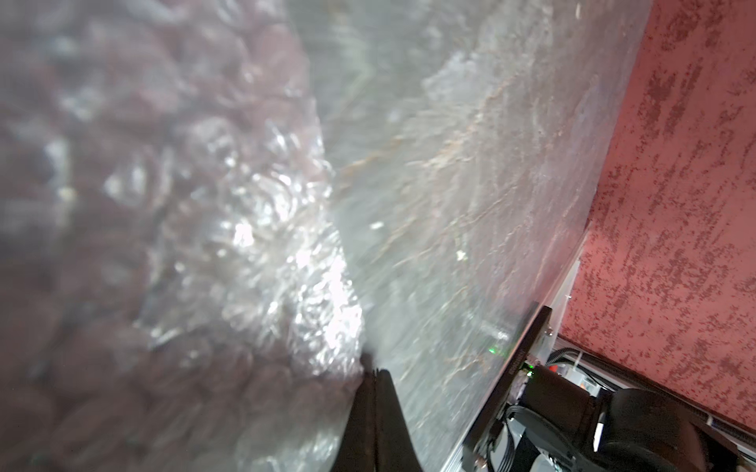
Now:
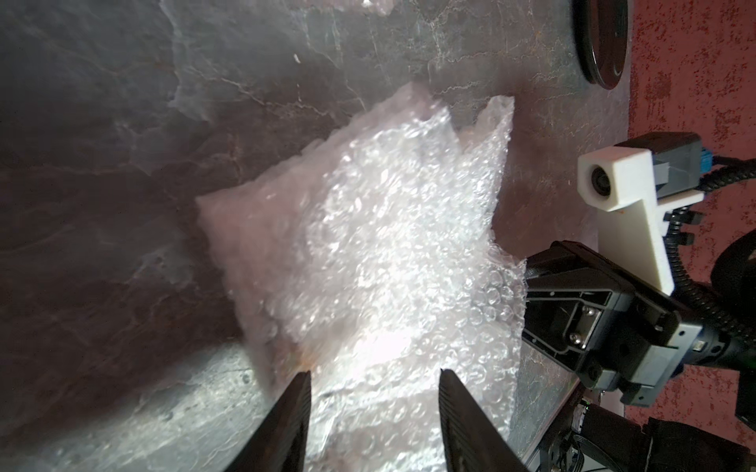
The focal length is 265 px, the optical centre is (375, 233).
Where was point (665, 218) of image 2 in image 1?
moved
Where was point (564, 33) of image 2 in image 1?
out of view
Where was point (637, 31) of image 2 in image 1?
out of view
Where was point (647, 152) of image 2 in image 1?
moved
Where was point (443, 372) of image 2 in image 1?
moved
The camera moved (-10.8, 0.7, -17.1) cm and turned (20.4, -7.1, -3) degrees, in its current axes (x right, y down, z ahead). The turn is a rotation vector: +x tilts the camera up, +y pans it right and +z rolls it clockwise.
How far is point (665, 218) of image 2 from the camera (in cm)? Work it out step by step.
Same point in image 1: it moved, so can't triangulate
Estimated depth ≈ 15.7 cm
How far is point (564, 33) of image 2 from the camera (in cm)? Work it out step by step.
Same point in image 1: out of view, so can't triangulate
Estimated depth ≈ 29.3 cm
